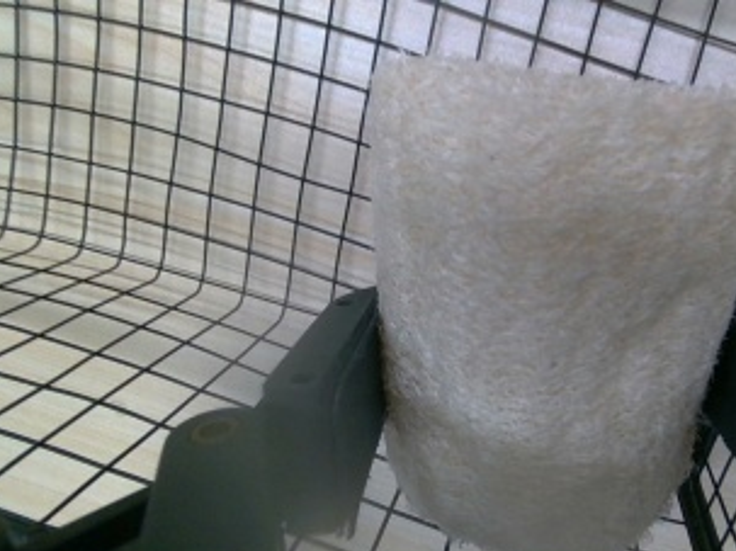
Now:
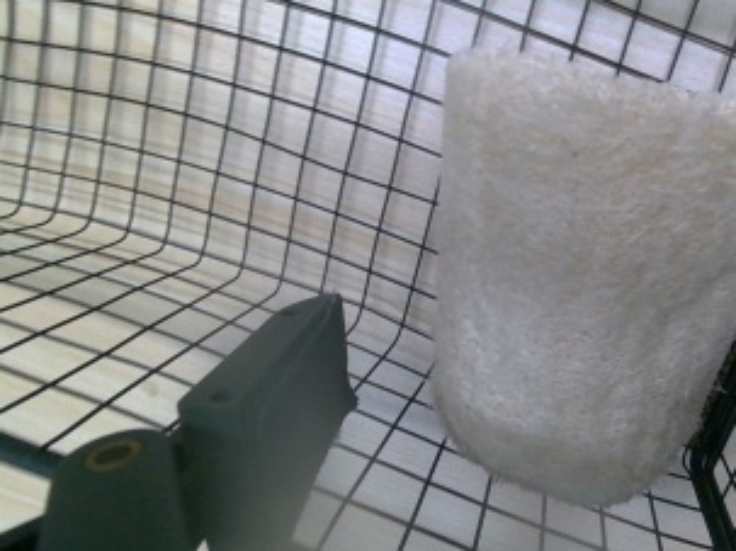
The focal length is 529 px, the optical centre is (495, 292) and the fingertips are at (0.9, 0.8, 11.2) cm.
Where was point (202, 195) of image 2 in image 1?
[157, 207]
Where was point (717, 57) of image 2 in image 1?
[690, 43]
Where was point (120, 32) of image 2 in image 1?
[59, 37]
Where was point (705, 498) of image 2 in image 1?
[701, 549]
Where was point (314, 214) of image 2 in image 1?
[274, 224]
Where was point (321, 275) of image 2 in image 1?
[285, 286]
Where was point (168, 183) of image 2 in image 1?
[121, 195]
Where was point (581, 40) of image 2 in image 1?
[544, 30]
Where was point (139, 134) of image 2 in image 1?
[87, 145]
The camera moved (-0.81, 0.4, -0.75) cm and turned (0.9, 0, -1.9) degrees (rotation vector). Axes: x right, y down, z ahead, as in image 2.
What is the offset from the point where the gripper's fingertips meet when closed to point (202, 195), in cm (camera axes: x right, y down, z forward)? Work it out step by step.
In image 1: (157, 207)
Lens distortion: small
With the camera's turn undone = (157, 207) rotated by (-0.9, 0, 1.9) degrees = (161, 204)
Shift in x = 161 - 202 = -41 px
Pixels from centre = 161 - 495 = -334 px
Depth = (focal length * move right - pixels from centre * move ahead) / shift = (529 * (-0.81) - (-334) * (-0.75)) / (-41) = (-428.49 - 250.5) / (-41) = -678.99 / (-41) = 16.6 cm
Right of the camera = (x - centre x) * depth / focal length = (202 - 495) * 16.6 / 529 = -9.2 cm
Down from the camera = (y - centre y) * depth / focal length = (195 - 292) * 16.6 / 529 = -3.0 cm
From the fingertips = (right, down, depth) - fingertips = (-9.2, -3.0, 16.6) - (0.9, 0.8, 11.2) = (-10.1, -3.8, 5.4) cm
Between the fingers? no
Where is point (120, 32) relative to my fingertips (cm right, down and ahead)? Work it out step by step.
In image 1: (59, 37)
Lens distortion: small
With the camera's turn undone = (59, 37) rotated by (-0.9, 0, 1.9) degrees = (71, 33)
Shift in x = 71 - 120 = -49 px
Pixels from centre = 71 - 495 = -424 px
Depth = (focal length * move right - pixels from centre * move ahead) / shift = (529 * (-0.81) - (-424) * (-0.75)) / (-49) = (-428.49 - 318) / (-49) = -746.49 / (-49) = 15.2 cm
Right of the camera ~ -10.9 cm
Down from the camera ~ -7.6 cm
From the fingertips = (right, down, depth) - fingertips = (-10.9, -7.6, 15.2) - (0.9, 0.8, 11.2) = (-11.8, -8.4, 4.0) cm
Between the fingers? no
